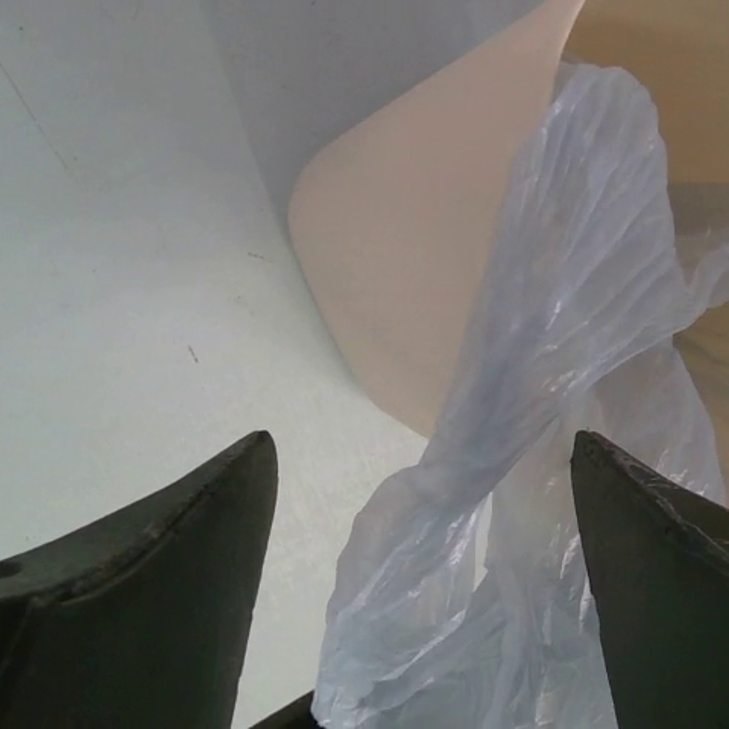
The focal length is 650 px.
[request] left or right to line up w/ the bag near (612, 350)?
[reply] Right
